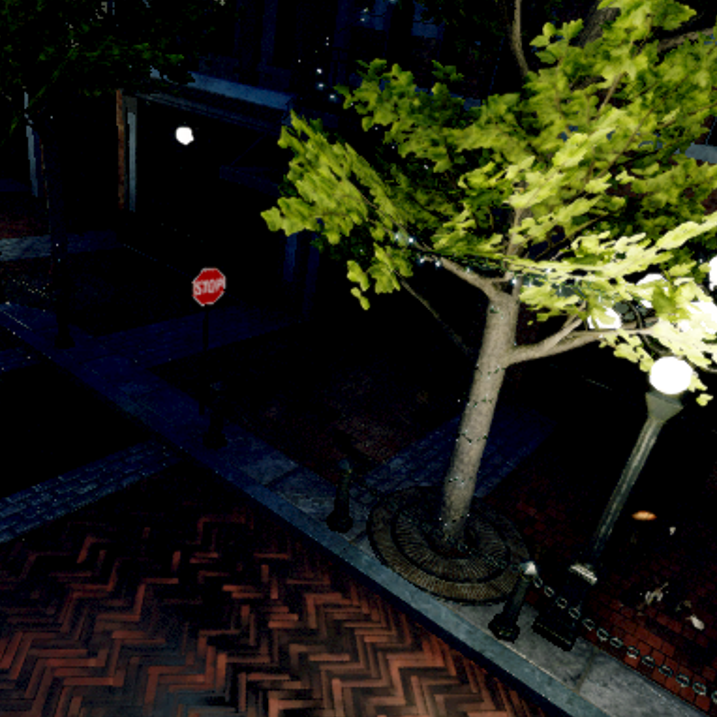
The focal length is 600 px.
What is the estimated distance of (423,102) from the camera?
12.9 feet

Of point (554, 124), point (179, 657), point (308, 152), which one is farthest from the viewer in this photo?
point (179, 657)

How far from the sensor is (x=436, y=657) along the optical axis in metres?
5.25

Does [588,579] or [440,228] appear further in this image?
[588,579]

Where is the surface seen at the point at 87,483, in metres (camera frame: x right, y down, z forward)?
(-3.00, 1.40, 6.58)

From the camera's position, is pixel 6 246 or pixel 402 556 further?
pixel 6 246

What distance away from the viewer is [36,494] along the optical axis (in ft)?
20.6

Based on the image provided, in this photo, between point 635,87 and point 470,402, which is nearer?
point 635,87

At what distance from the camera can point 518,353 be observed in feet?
17.4

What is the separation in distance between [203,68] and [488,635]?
1122 centimetres

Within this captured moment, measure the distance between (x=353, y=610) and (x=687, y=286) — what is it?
4.08m

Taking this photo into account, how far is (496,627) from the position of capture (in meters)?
5.42

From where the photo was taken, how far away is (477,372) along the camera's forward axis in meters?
5.59

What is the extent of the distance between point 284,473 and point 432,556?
6.64ft

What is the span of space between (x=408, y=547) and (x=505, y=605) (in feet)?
4.14

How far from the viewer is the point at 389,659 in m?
5.15

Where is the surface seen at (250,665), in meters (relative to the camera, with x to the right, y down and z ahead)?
(-0.90, 2.59, 4.87)

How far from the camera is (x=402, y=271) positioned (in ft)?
12.5

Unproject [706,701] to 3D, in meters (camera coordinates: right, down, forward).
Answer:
(3.13, 3.08, 5.16)

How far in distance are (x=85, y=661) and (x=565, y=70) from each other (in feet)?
17.8

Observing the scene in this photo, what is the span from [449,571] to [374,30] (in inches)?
322

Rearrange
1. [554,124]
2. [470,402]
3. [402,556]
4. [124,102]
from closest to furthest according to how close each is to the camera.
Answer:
[554,124], [470,402], [402,556], [124,102]

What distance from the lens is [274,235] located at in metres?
11.9
